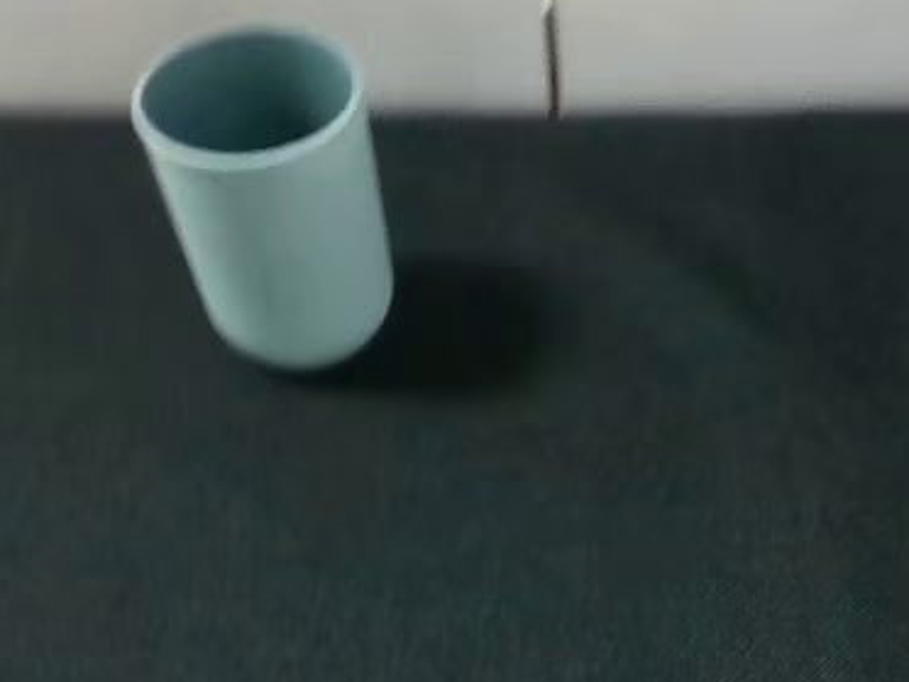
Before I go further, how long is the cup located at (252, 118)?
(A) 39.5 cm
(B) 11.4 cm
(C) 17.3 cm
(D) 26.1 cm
(B) 11.4 cm
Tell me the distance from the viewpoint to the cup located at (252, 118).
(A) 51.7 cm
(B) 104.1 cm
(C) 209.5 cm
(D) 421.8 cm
(A) 51.7 cm
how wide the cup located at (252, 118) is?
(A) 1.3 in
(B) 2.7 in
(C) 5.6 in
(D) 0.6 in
(B) 2.7 in
